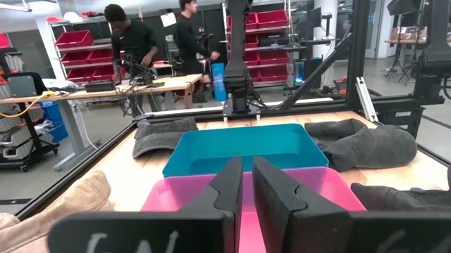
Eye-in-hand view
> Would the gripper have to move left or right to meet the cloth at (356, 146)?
right
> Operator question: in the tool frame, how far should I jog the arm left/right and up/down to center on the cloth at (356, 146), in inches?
9.3 to the right, then 4.9 down
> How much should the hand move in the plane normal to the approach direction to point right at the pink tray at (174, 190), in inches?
3.6 to the left, then 6.0 down
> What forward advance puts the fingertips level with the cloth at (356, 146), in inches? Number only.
11.9
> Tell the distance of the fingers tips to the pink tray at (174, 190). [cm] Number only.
26.5
